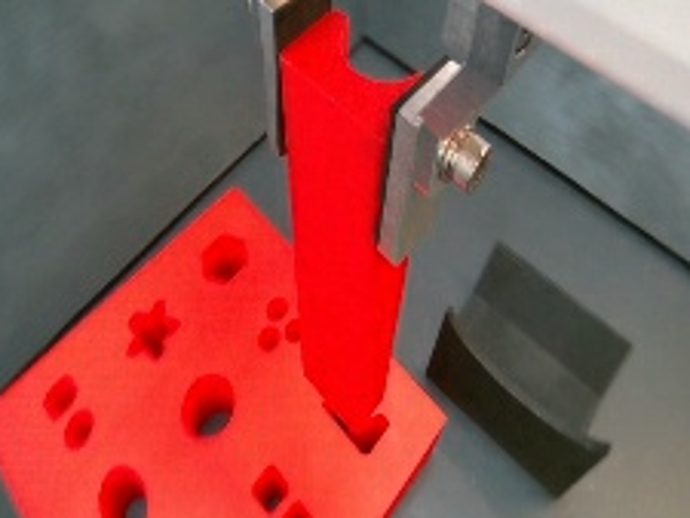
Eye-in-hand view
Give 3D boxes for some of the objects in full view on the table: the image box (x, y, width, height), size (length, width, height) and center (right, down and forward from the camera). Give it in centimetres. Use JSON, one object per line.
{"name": "black plastic holder", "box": [426, 245, 203, 252], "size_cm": [11.6, 10.8, 6.4], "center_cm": [14.4, 5.7, 37.6]}

